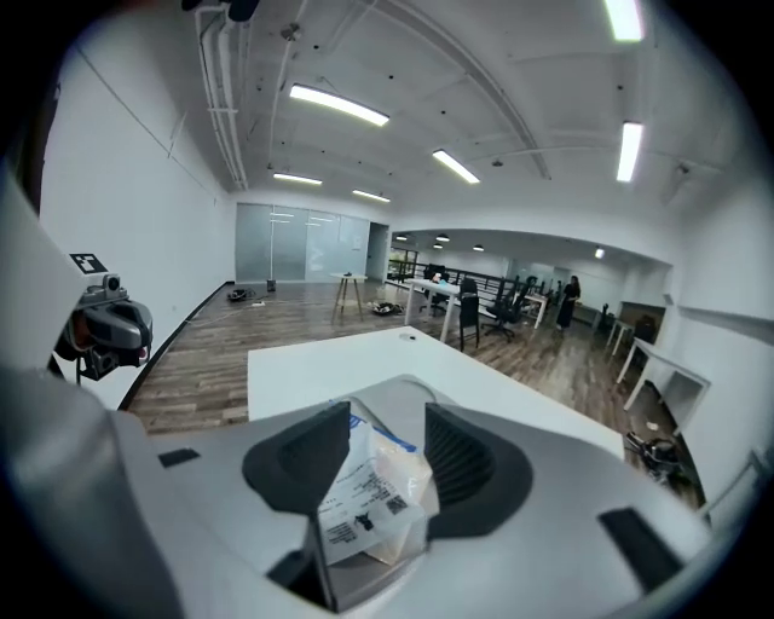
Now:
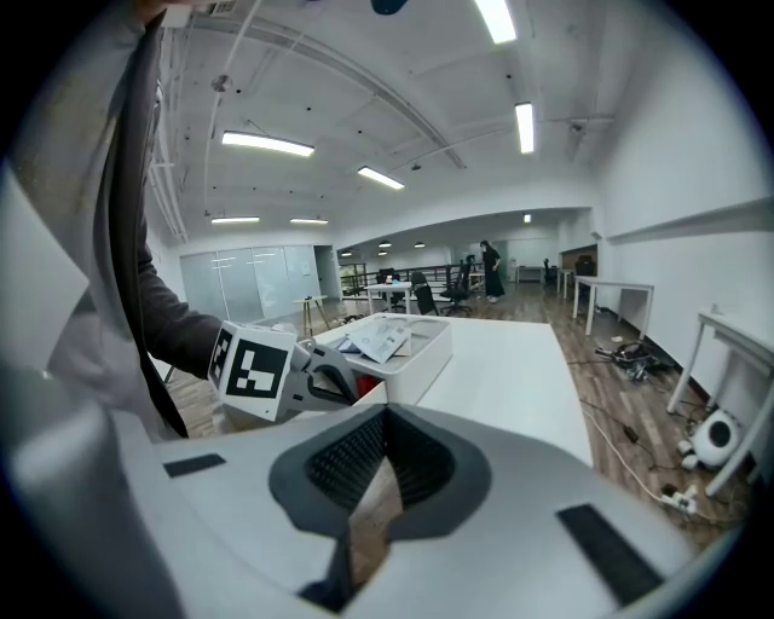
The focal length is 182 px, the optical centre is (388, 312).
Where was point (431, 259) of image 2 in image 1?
[486, 266]
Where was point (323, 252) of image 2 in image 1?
[379, 230]
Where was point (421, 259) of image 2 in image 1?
[476, 263]
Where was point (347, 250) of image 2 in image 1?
[403, 235]
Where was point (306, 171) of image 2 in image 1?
[379, 142]
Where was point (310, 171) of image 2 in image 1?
[382, 143]
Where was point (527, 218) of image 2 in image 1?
[600, 253]
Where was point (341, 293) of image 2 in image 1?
[385, 275]
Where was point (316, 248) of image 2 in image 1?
[372, 225]
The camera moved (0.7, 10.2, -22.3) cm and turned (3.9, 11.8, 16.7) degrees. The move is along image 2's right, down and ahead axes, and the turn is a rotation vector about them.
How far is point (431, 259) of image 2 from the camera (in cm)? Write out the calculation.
Same point in image 1: (486, 266)
Lens distortion: too large to triangulate
Depth ~ 526.9 cm
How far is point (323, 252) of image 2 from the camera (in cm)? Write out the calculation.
Same point in image 1: (379, 230)
Lens distortion: small
With the camera's turn undone = (379, 230) rotated by (-3.9, -11.8, -16.7) degrees = (320, 253)
Shift in x = 320 - 323 = -3 px, too small to triangulate
Depth ~ 607.5 cm
